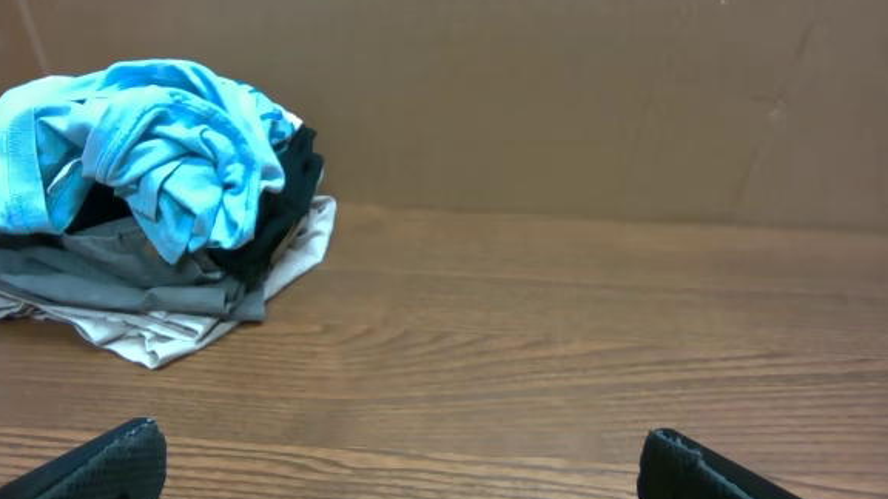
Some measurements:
claw alignment to the cloth @ [148, 128] (cm): left: 16.5 / up: 1.3
the black garment @ [285, 205] offset from gripper (L/R) (cm): left: 9.8
TCP to the cloth @ [148, 128] along tool axis (cm): 25.7
end effector advance needed to reach the black garment @ [285, 205] (cm): 32.1
